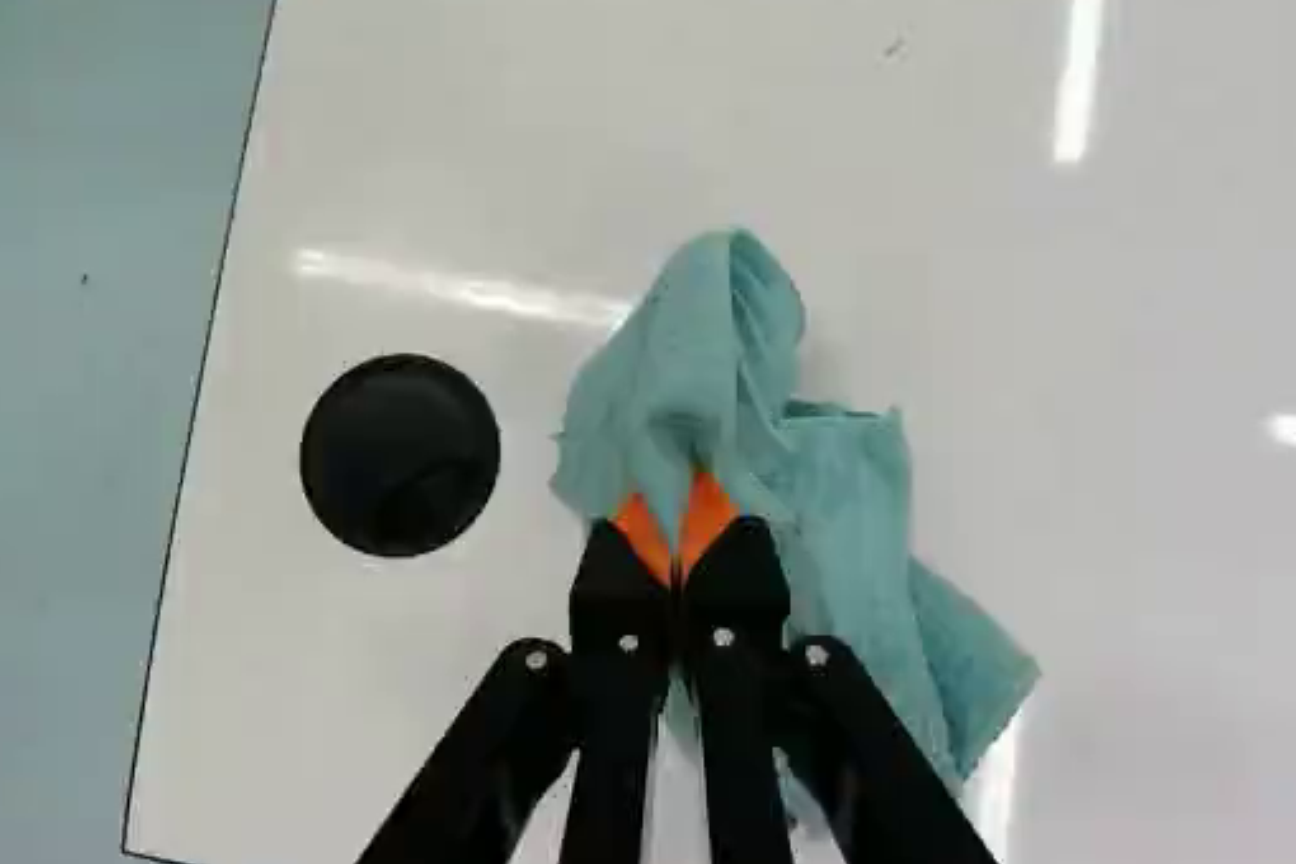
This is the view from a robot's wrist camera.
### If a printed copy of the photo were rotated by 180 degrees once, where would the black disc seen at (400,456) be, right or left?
Right

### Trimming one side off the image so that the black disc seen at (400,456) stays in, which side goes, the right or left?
Right

